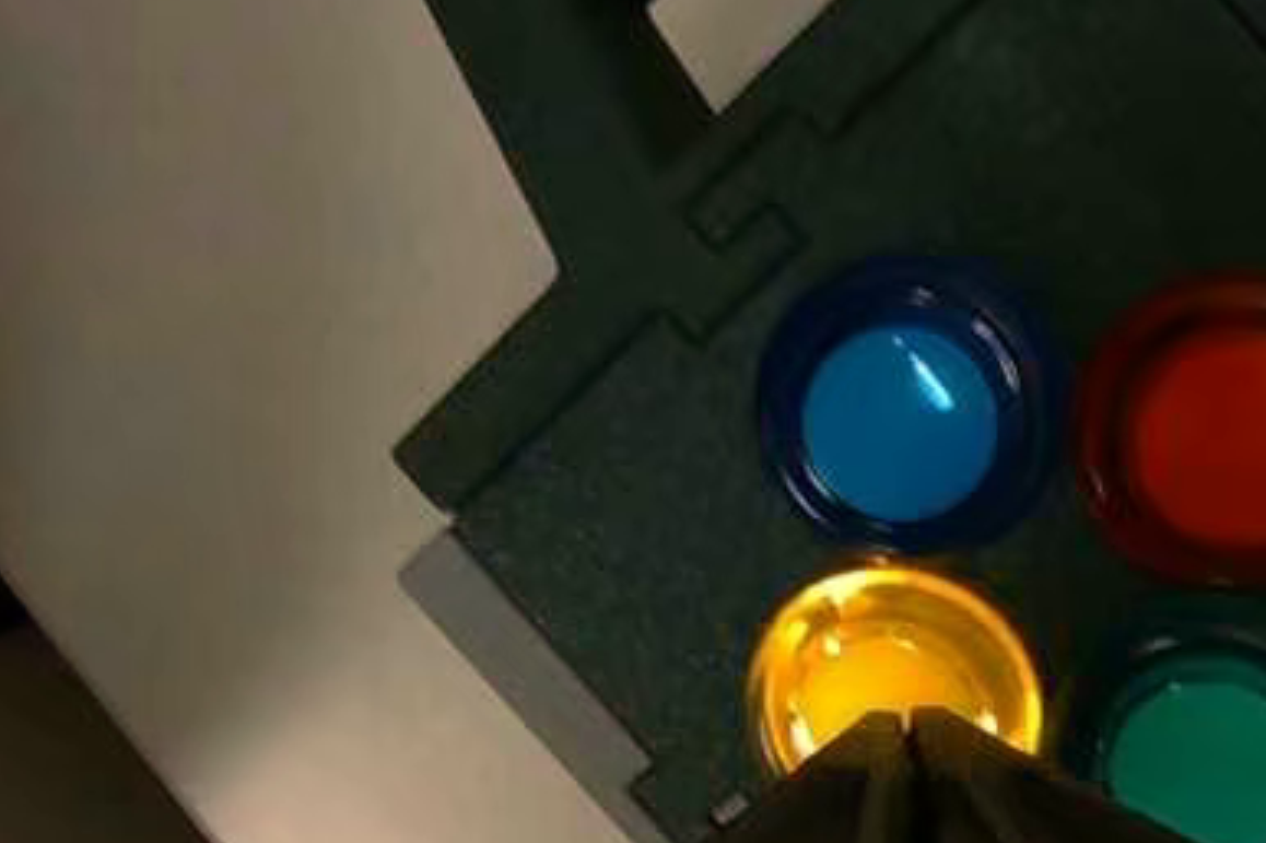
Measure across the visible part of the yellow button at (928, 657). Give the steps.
True size ≈ 3.1 cm
Opposite edges: (750, 672), (1028, 650)
Apparent size = sqrt((1028 - 750)^2 + (672 - 650)^2) = 279 px
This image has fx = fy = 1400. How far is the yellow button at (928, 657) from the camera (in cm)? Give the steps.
Distance = focal length * true size / apparent size = 1400 * 3.1 / 279 = 15.6 cm
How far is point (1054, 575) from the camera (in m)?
0.15
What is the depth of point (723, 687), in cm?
16.1
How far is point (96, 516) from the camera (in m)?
0.27
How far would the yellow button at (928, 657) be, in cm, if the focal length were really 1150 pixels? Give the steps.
Distance = focal length * true size / apparent size = 1150 * 3.1 / 279 = 12.8 cm
